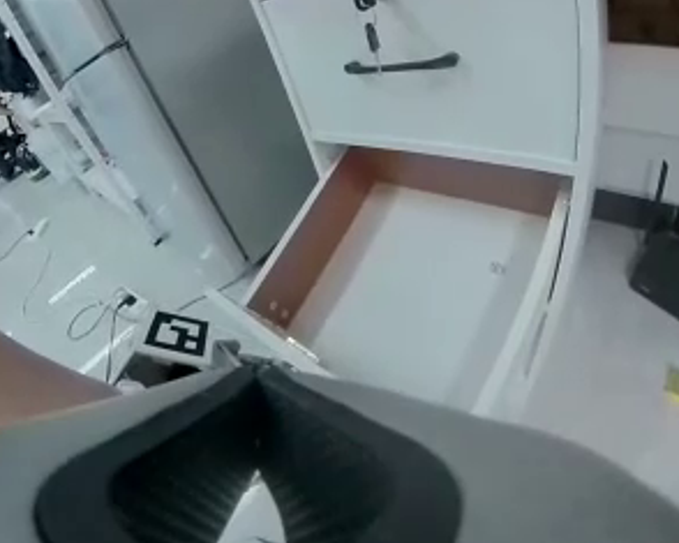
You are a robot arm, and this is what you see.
depth from camera for the open drawer seen at 426,273
Roughly is fine. -> 464 mm
Let me know the depth of pixel 426,273. Roughly is fine. -> 464 mm
distance from camera to pixel 437,352? Roughly is fine. -> 425 mm
What's the distance from my viewpoint to pixel 144,56? Roughly is fine. -> 516 mm
